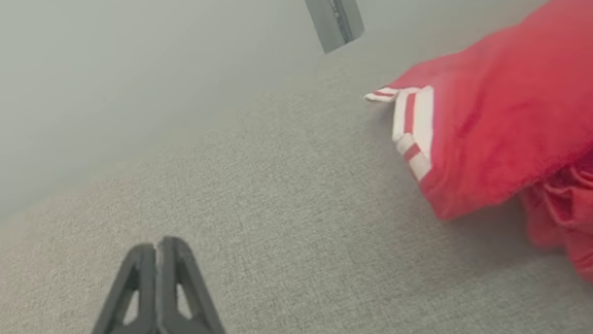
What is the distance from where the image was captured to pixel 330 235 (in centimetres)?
28.9

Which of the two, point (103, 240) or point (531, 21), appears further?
point (103, 240)

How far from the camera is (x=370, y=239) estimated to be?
27.9cm

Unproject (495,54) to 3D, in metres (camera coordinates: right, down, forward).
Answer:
(0.084, -0.049, 0.259)

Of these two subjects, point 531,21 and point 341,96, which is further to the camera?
point 341,96

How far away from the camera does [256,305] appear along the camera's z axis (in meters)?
0.263

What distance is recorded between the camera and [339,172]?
1.089 ft

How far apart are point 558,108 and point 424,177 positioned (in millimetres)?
55

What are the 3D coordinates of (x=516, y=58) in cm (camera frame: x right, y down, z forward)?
(9.0, -4.5, 25.3)

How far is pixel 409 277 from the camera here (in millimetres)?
254

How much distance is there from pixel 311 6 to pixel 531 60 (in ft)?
1.871

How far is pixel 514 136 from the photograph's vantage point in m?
0.224

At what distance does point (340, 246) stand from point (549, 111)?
0.109 metres

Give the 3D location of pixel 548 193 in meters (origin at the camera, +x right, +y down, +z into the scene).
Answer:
(0.090, 0.011, 0.218)

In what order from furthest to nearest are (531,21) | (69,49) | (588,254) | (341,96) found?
(69,49) → (341,96) → (531,21) → (588,254)

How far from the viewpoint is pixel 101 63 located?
2.410 feet

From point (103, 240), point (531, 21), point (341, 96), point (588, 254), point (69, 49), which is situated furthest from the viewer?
point (69, 49)

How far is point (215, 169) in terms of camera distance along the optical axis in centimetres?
38.8

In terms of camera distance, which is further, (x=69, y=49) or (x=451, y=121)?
(x=69, y=49)

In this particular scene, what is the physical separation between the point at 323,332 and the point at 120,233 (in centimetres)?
18.7

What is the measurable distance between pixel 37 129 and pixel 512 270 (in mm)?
726

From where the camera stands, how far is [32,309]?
1.052ft

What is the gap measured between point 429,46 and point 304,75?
4.21 inches
